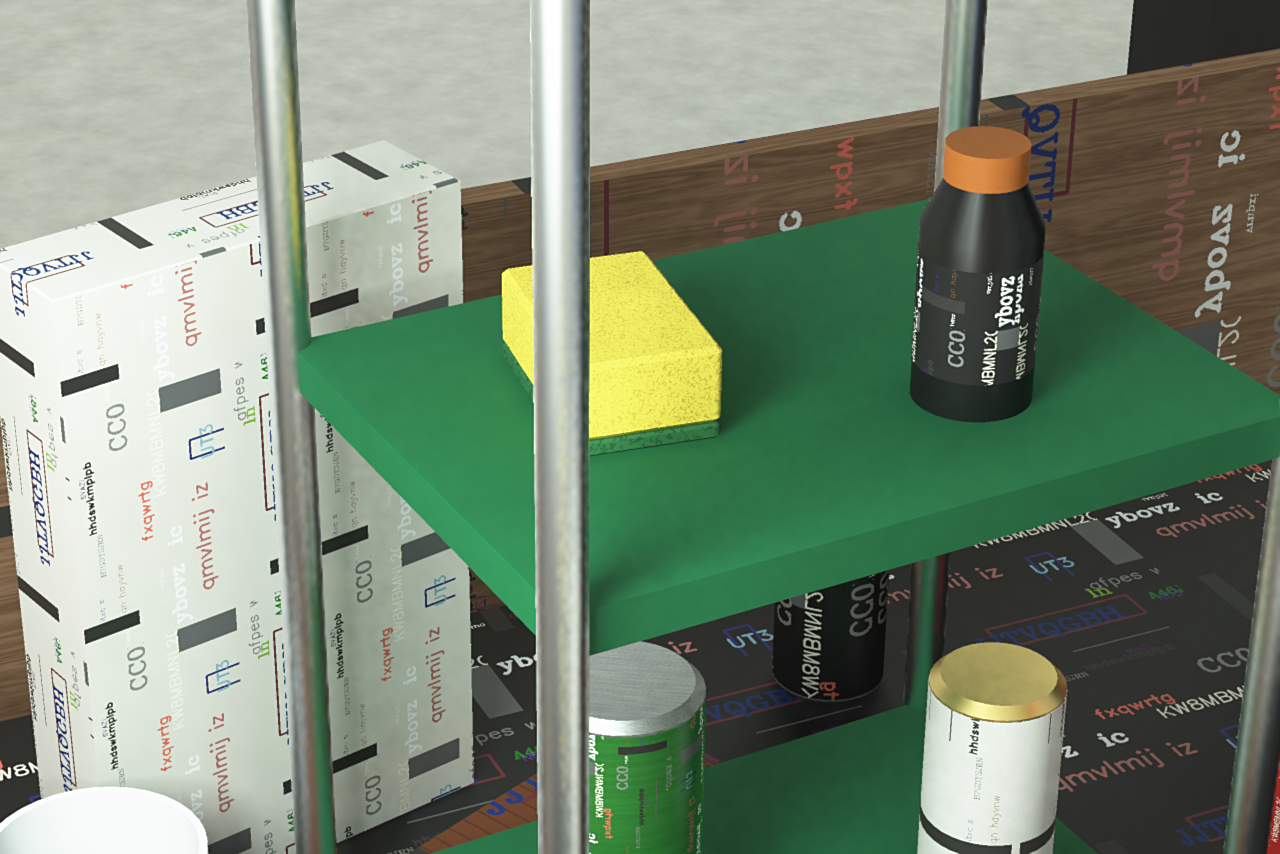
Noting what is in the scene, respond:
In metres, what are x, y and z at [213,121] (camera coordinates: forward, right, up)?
(4.129, -0.604, 0.433)

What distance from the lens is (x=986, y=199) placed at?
1.012 metres

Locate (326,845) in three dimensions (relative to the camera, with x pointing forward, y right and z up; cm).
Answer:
(119.8, -12.9, -17.2)

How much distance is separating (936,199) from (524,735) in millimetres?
425

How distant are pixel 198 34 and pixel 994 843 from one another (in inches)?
137.55

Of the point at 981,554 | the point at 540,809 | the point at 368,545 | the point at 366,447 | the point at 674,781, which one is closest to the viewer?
the point at 540,809

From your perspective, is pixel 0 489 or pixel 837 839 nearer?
pixel 837 839

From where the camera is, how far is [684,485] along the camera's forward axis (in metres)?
1.002

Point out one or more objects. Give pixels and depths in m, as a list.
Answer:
- sponge (630,355): 1.010 m

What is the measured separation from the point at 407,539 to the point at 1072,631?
1.230ft

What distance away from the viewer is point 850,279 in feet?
3.775

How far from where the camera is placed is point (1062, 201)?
1.719 m

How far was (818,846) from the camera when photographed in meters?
1.246

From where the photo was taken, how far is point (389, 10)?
4539 millimetres

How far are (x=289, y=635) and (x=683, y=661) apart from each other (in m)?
0.156

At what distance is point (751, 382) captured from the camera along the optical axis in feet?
3.514

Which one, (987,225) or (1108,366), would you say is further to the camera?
(1108,366)

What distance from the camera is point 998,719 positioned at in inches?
43.27
